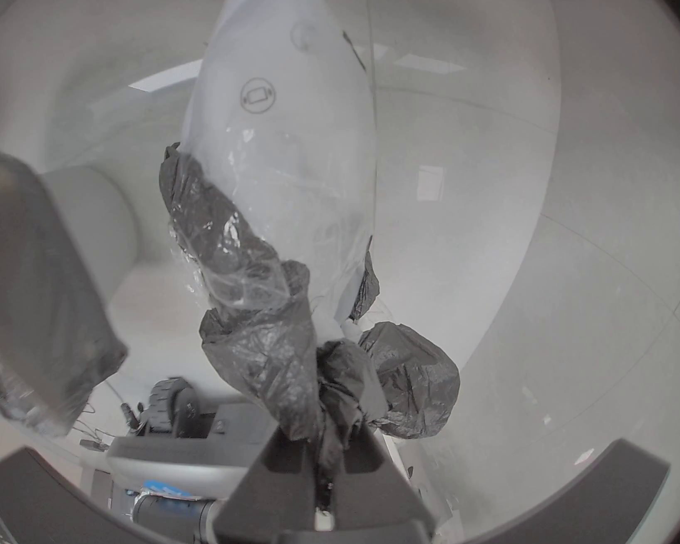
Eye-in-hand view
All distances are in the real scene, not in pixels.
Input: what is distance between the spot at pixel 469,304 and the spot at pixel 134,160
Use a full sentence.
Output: The 3D distance between the spot at pixel 469,304 and the spot at pixel 134,160 comes to 72.2 cm.
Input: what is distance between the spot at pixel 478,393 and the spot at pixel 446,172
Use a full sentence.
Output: The 3D distance between the spot at pixel 478,393 and the spot at pixel 446,172 comes to 81.2 cm.
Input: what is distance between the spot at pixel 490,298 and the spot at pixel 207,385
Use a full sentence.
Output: The 3D distance between the spot at pixel 490,298 and the spot at pixel 207,385 comes to 77.9 cm.
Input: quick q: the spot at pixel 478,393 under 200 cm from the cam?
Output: yes
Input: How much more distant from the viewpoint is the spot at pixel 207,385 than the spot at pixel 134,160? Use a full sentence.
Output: Relative to the spot at pixel 134,160, the spot at pixel 207,385 is further back by 25.1 cm.
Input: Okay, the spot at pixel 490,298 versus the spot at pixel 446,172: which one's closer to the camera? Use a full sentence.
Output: Between the spot at pixel 490,298 and the spot at pixel 446,172, the lens is nearest to the spot at pixel 446,172.
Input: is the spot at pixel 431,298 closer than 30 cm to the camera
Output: no
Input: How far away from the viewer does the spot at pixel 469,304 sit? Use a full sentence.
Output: The range from the camera to the spot at pixel 469,304 is 52.7 cm.
